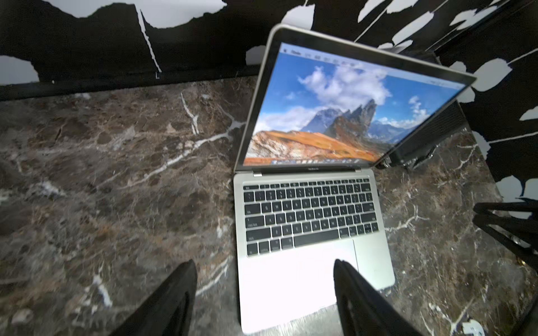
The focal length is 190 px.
Horizontally, the laptop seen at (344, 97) is offset from the gripper to the right.
To center on the keyboard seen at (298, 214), the arm must translate right.
Measured along the approach axis, the fingertips are short of the laptop by 172 millimetres.
Looking through the camera, the keyboard is about 331 millimetres away.
In the camera picture, the vertical way to aim at the laptop is up.
